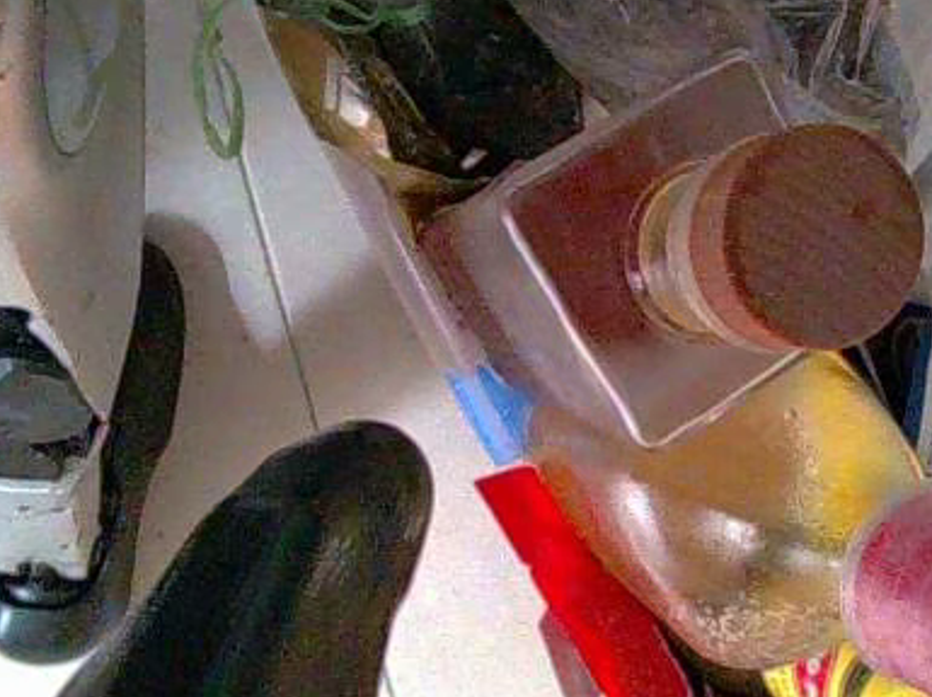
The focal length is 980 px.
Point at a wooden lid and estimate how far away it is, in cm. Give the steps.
Location: (809, 223)
Edge pixels: (691, 235), (921, 235)
Size in the image = 921 - 691 = 230 px
True size: about 2.9 cm
Depth = focal length * true size / size in the image = 980 * 2.9 / 230 = 12.4 cm
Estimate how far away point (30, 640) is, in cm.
53.5
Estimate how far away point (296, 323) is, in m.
0.57
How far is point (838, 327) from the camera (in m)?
0.12
